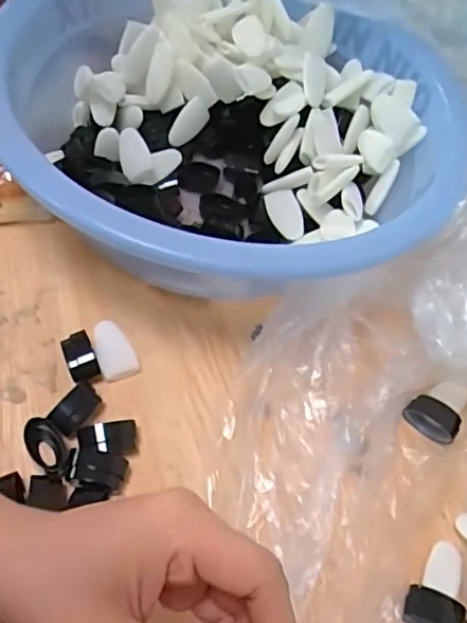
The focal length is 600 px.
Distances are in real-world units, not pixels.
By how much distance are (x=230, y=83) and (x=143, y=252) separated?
0.214 m

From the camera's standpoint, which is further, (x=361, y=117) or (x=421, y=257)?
(x=361, y=117)

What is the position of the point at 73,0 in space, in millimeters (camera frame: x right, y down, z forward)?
(-126, -245, 453)

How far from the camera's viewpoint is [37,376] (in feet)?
1.237

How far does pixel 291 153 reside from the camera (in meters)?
0.466

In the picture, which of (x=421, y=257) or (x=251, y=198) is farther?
(x=251, y=198)

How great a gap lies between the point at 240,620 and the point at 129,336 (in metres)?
0.207

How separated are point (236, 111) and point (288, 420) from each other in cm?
27.1

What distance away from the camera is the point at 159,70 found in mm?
487

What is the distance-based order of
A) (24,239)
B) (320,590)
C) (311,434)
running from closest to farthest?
(320,590) < (311,434) < (24,239)

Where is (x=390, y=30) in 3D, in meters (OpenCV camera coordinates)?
(0.131, -0.237, 0.499)

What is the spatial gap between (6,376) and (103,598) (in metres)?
0.202

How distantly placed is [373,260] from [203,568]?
194 millimetres

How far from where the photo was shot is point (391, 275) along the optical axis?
41.0 centimetres

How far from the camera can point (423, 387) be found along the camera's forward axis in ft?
1.338

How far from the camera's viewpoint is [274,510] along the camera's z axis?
347 millimetres

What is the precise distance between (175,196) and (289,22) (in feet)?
0.610

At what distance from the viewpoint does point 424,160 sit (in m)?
0.454

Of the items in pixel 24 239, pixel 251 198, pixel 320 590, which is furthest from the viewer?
pixel 251 198

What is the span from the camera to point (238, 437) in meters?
0.356

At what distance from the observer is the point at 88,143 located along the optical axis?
0.480m

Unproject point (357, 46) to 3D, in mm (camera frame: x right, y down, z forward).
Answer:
(108, -232, 517)

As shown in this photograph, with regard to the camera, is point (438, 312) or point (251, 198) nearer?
point (438, 312)
